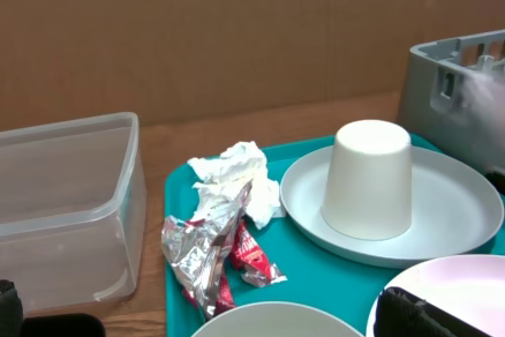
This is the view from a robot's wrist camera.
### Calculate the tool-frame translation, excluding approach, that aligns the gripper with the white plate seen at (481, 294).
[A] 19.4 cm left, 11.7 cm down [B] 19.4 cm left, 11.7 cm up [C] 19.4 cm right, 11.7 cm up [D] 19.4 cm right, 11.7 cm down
D

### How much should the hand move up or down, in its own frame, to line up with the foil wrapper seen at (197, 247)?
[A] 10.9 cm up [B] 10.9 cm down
B

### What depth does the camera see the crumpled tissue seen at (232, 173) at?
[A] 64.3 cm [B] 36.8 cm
B

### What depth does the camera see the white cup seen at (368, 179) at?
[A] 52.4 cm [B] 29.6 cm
B

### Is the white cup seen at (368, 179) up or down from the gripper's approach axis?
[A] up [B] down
B

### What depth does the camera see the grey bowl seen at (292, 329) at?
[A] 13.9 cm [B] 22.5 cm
B

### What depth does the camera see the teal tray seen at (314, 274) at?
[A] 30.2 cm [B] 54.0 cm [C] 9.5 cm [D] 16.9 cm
A

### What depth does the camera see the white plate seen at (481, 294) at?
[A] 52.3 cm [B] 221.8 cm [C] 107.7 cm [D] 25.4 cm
D

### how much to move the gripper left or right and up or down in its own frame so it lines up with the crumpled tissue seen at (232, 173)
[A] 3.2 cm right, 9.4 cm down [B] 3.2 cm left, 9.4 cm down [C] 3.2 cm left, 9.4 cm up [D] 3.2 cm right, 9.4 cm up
A

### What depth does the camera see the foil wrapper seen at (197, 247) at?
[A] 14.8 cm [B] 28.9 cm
B

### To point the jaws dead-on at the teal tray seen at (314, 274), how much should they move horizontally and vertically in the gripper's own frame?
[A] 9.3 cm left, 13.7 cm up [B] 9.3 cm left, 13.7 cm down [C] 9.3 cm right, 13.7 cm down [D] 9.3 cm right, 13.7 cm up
C

